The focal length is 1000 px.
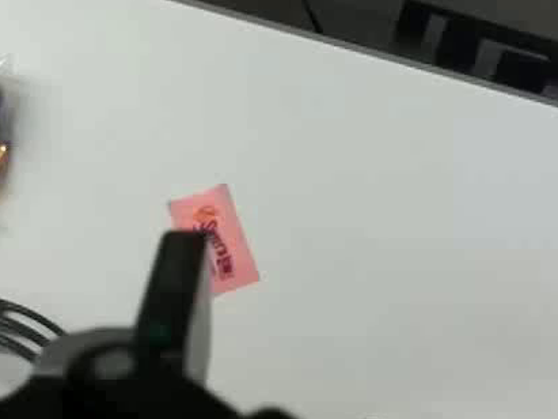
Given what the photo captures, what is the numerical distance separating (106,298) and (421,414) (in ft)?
0.660

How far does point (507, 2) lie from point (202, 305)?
127.8 cm

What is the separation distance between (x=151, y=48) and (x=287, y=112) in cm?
8.4

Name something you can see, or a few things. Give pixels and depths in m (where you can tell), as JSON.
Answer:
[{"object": "pink packet", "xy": [223, 229]}, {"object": "bench", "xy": [361, 133], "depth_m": 0.563}]

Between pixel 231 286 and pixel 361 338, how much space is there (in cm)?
8.3

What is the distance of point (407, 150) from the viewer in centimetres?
56.5

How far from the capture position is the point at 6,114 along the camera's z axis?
1.833 feet

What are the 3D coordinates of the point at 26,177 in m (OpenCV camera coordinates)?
(-0.144, -0.018, 0.569)

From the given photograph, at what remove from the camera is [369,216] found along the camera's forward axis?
0.575 metres

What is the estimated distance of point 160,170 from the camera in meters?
0.568

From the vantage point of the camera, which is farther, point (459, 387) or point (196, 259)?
point (459, 387)

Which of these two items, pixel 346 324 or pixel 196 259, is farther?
pixel 346 324

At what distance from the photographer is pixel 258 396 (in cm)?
60.3

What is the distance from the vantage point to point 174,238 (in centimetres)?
15.6

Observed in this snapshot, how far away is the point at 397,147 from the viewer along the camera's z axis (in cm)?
56.5

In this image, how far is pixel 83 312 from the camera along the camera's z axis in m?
0.590

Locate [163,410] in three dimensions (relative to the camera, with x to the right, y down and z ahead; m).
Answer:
(-0.012, 0.022, 0.109)
